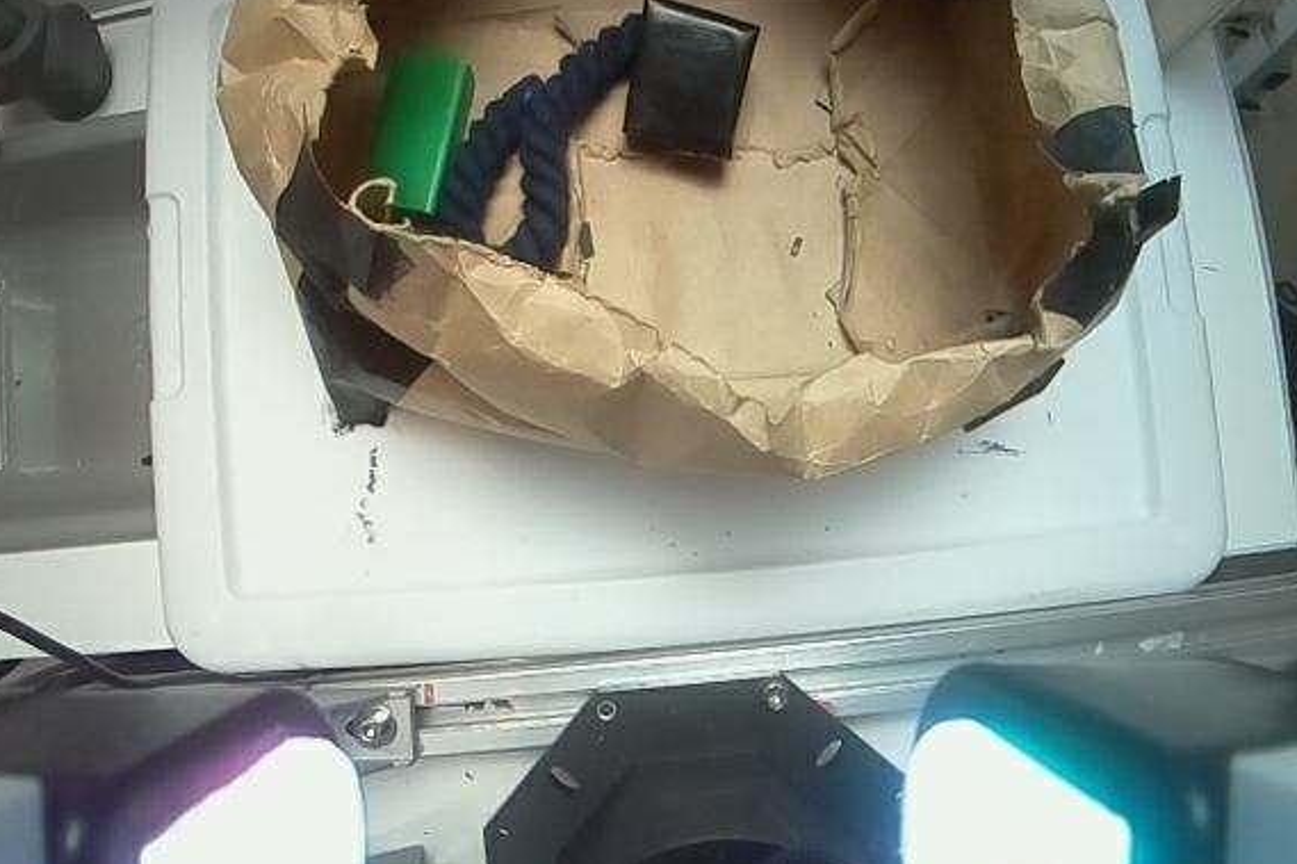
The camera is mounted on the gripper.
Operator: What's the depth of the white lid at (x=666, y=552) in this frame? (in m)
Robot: It's roughly 0.281 meters from the lens.
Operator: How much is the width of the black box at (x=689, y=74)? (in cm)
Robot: It measures about 4.0 centimeters.
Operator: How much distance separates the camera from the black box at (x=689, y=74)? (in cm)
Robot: 26.5 centimeters, roughly.
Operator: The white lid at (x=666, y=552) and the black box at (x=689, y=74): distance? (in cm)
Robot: About 17.4 centimeters apart.
